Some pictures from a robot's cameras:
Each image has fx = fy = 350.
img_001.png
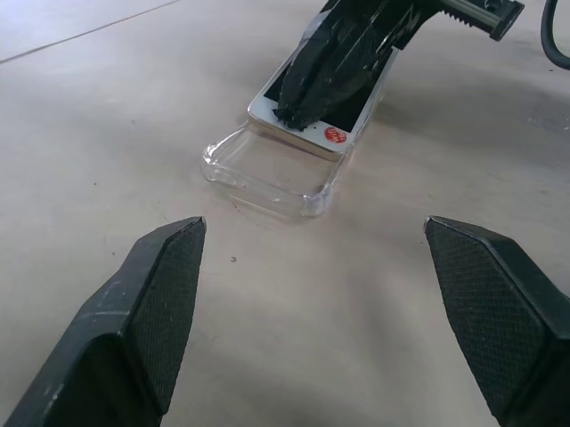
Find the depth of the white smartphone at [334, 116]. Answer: 7.0 inches
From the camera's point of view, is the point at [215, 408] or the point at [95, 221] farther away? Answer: the point at [95, 221]
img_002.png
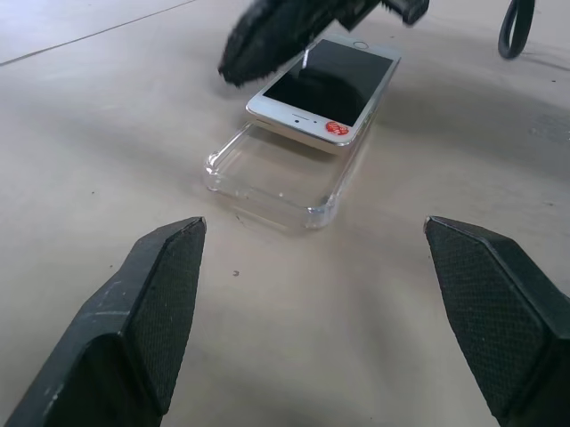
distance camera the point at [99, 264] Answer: 4.6 inches
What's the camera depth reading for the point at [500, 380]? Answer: 2.6 inches
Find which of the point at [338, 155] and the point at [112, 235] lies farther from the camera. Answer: the point at [338, 155]
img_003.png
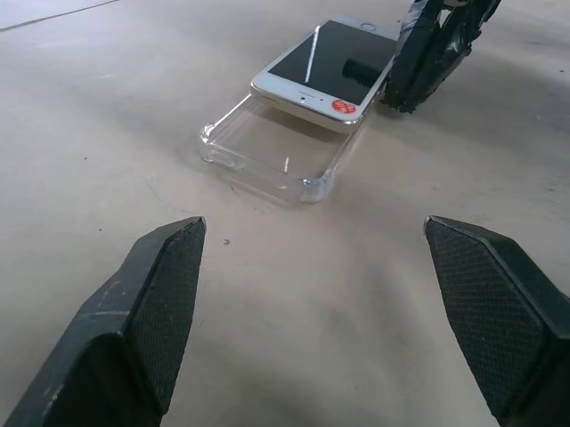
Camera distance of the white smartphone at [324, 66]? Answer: 7.5 inches
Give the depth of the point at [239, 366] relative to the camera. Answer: 3.7 inches
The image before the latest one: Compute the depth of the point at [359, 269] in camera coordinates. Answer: 5.0 inches
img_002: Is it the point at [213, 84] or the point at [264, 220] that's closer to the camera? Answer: the point at [264, 220]
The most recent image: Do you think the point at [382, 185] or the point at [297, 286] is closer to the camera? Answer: the point at [297, 286]
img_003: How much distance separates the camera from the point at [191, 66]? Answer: 7.6 inches
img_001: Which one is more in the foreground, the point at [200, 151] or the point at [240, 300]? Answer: the point at [240, 300]
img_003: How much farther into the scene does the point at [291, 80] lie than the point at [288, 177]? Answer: 1.4 inches
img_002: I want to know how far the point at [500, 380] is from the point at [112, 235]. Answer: 4.8 inches
